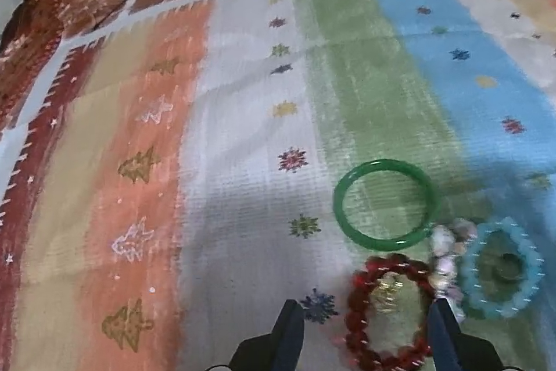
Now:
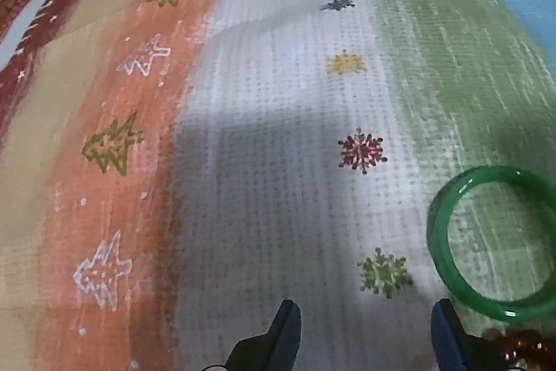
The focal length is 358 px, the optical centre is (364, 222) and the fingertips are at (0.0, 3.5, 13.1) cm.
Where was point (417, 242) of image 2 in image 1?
[326, 209]
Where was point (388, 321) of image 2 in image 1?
[305, 251]
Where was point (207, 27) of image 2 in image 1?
[195, 90]
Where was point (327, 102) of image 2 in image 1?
[272, 134]
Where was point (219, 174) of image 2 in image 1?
[208, 180]
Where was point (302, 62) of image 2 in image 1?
[258, 110]
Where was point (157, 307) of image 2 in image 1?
[168, 254]
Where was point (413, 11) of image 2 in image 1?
[333, 68]
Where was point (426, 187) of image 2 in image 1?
[333, 177]
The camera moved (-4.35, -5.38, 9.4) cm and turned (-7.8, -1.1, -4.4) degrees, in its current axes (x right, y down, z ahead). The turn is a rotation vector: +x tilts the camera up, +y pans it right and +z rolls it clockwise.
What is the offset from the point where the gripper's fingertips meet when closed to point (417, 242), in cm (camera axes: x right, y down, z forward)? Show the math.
In image 1: (326, 209)
Lens distortion: small
With the camera's turn undone = (326, 209) rotated by (7.8, 1.1, 4.4) degrees = (335, 157)
Parallax in y = 157 - 242 = -85 px
Pixels from centre = 157 - 222 = -65 px
Depth = (focal length * move down - pixels from centre * move ahead) / parallax = (358 * (-5.38) - (-65) * 9.4) / (-85) = (-1926.04 - (-611)) / (-85) = -1315.04 / (-85) = 15.5 cm
Right of the camera = (x - centre x) * depth / focal length = (417 - 364) * 15.5 / 358 = 2.3 cm
Down from the camera = (y - centre y) * depth / focal length = (242 - 222) * 15.5 / 358 = 0.9 cm
Offset = (right, down, depth) - fingertips = (2.3, 0.9, 15.5) - (0.0, 3.5, 13.1) = (2.3, -2.6, 2.4) cm
Would the fingertips close on that exact spot? no
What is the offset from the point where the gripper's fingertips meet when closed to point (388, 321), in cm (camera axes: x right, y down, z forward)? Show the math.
In image 1: (305, 251)
Lens distortion: small
With the camera's turn undone = (305, 251) rotated by (7.8, 1.1, 4.4) degrees = (312, 198)
Parallax in y = 198 - 321 = -123 px
Pixels from centre = 198 - 222 = -24 px
Depth = (focal length * move down - pixels from centre * move ahead) / parallax = (358 * (-5.38) - (-24) * 9.4) / (-123) = (-1926.04 - (-225.6)) / (-123) = -1700.44 / (-123) = 13.8 cm
Right of the camera = (x - centre x) * depth / focal length = (388 - 364) * 13.8 / 358 = 0.9 cm
Down from the camera = (y - centre y) * depth / focal length = (321 - 222) * 13.8 / 358 = 3.8 cm
Offset = (right, down, depth) - fingertips = (0.9, 3.8, 13.8) - (0.0, 3.5, 13.1) = (0.9, 0.3, 0.7) cm
Would the fingertips close on that exact spot? maybe
